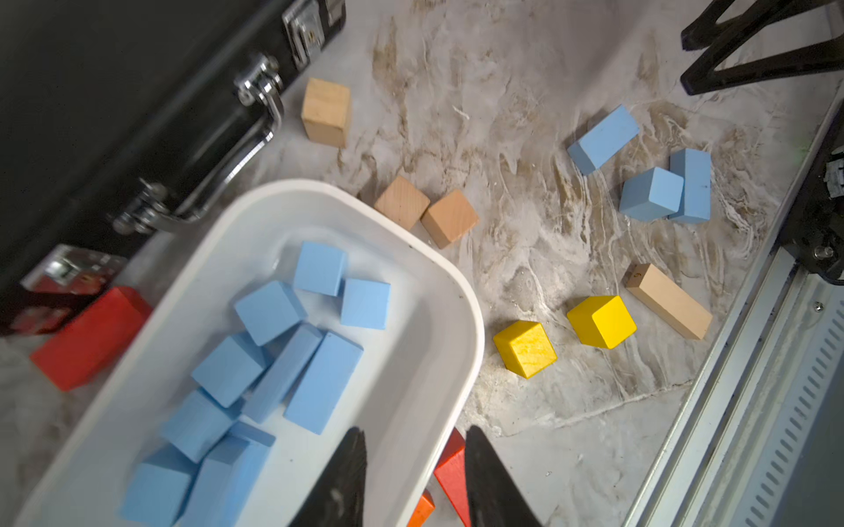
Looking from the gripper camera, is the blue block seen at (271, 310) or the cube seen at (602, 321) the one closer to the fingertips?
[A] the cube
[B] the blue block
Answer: [B]
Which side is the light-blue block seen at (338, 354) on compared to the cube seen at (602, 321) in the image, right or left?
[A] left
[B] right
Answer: [A]
